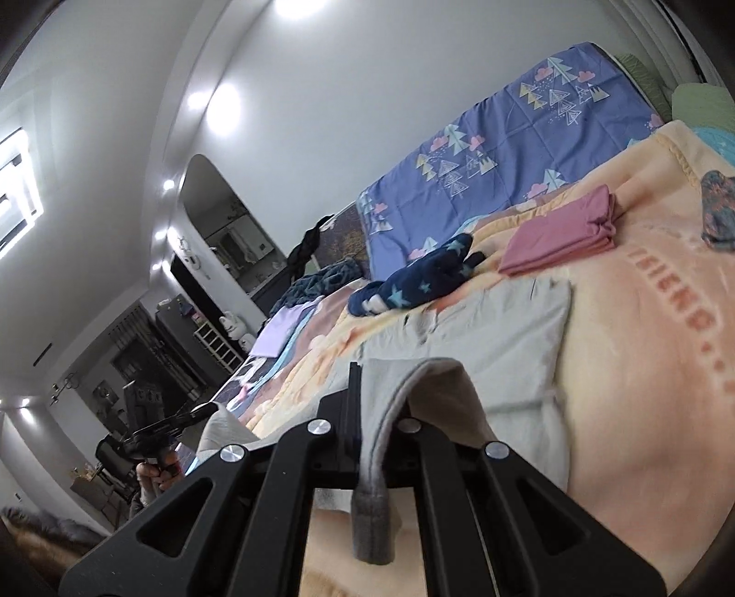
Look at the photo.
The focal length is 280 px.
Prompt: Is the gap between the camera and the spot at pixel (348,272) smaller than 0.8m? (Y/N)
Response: N.

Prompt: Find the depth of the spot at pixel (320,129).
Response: 1.47m.

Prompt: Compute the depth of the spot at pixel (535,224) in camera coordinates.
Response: 0.50m.

